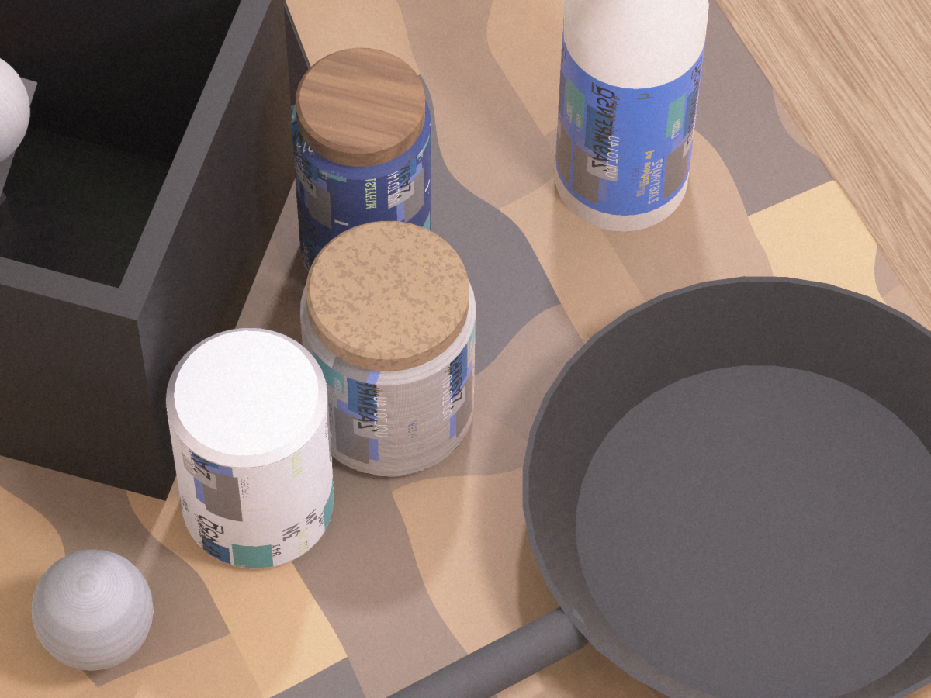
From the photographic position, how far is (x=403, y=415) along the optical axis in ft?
4.846

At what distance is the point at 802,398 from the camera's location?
61.19 inches

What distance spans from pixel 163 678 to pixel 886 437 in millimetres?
374

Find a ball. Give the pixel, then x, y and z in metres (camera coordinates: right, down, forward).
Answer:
(92, 609), at (-0.171, 0.120, 1.437)

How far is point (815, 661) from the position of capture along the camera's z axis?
1481 mm

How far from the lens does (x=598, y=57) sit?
1.488 m

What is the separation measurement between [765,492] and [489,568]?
0.462 feet

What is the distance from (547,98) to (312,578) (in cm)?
30.7

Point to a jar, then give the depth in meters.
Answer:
[392,346], 1.439 meters

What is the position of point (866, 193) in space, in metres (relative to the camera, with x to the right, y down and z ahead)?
(0.347, -0.135, 2.705)

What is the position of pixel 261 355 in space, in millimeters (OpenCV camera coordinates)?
(-94, 3, 1442)

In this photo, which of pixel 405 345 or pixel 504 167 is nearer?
pixel 405 345

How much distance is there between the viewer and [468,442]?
154.5cm

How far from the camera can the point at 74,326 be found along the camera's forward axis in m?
1.403

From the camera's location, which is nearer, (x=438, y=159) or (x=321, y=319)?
(x=321, y=319)

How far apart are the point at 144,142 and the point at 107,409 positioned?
20.4 centimetres

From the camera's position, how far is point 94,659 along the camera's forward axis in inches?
56.96

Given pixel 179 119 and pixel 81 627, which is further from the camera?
pixel 179 119

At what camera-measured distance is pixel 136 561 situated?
1.510 m
